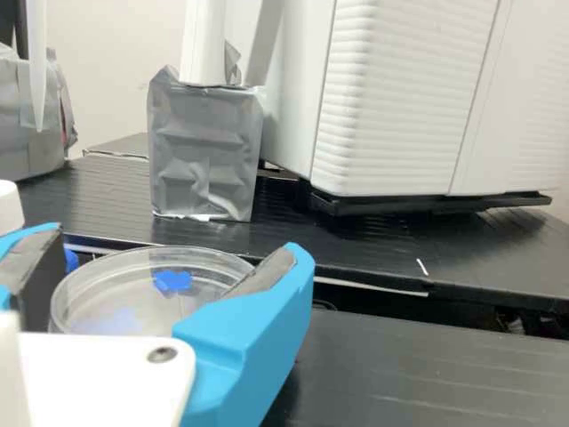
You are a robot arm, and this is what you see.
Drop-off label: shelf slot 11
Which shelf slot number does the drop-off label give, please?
Shelf slot 11.

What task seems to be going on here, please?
The gripper seems to be grasping or handling a clear round dish.

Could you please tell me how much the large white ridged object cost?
I'm sorry, but its price can't be told from the photo.

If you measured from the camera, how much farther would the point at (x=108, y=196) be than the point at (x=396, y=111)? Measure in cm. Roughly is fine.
~8 centimetres

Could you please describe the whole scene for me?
Blue and white gripper parts are in the foreground, with a clear round dish holding a small blue piece between the fingers. Behind them are dark, ridged surfaces, a block wrapped in silvery material with a white post above it, and a large white object with ridged sides. A pale wall is visible in the background.

